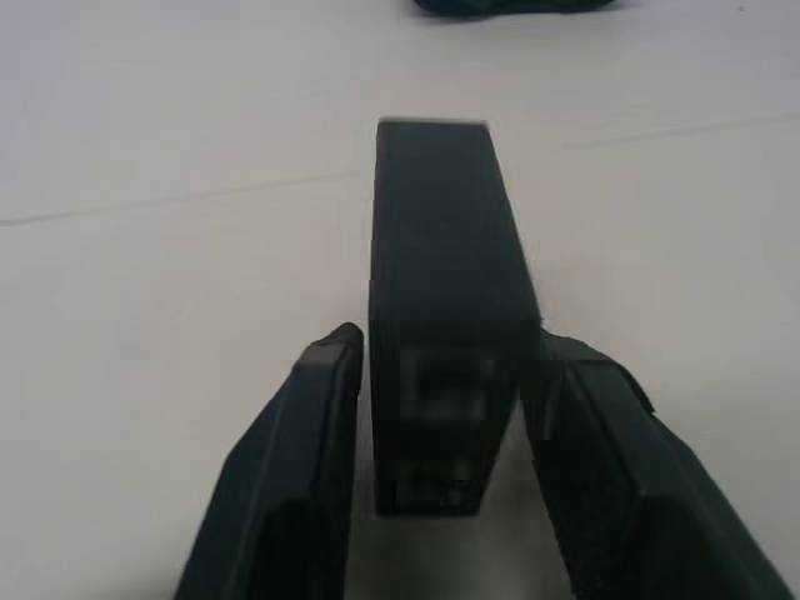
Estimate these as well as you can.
What's the range from the camera to the small black box at (454, 313)? Reply in plain English.
=> Looking through the camera, the small black box at (454, 313) is about 7 centimeters away.
Would a ruler show the small black box at (454, 313) as wider than 1 centimeter? Write 1 for yes and 0 for no.
=> 1
Estimate the actual length of the small black box at (454, 313). Reply in plain English.
=> The estimated length of the small black box at (454, 313) is 8 centimeters.
